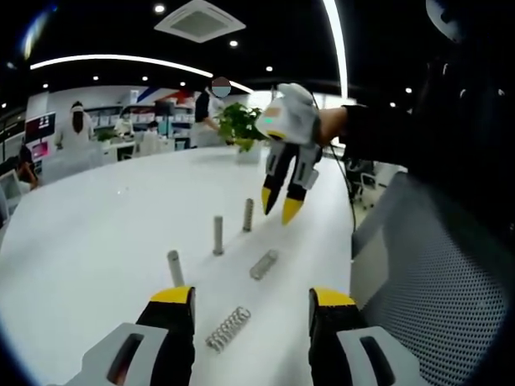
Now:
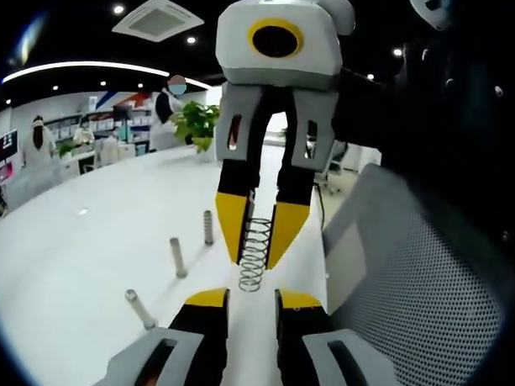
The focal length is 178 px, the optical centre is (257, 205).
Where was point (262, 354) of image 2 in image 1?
[282, 331]
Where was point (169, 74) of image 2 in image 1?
[213, 75]
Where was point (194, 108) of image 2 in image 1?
[238, 110]
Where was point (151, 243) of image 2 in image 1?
[191, 223]
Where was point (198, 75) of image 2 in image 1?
[243, 78]
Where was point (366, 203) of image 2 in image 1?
[394, 209]
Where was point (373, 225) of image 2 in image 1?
[398, 229]
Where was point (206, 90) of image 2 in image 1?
[249, 94]
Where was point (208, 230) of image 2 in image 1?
[249, 216]
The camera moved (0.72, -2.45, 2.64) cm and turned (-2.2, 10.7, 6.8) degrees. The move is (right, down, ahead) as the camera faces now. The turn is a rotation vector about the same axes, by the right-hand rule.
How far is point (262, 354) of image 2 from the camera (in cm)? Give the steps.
In image 1: (282, 331)
Lens distortion: too large to triangulate
Depth ≈ 12.6 cm
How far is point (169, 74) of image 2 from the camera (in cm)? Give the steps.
In image 1: (213, 75)
Lens distortion: too large to triangulate
Depth ≈ 332.4 cm
